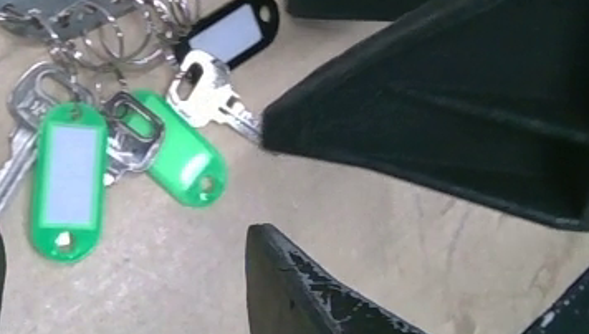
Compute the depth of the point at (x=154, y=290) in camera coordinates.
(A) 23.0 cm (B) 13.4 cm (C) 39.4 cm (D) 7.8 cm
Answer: (A)
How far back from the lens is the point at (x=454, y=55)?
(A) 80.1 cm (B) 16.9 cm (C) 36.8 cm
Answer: (B)
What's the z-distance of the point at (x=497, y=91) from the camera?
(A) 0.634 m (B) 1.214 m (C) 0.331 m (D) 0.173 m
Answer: (D)
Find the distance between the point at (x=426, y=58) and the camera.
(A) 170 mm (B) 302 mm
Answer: (A)
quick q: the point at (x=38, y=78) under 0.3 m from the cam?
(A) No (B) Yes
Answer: (B)
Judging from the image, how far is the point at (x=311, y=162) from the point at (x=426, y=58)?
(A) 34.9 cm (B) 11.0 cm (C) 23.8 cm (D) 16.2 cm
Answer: (B)
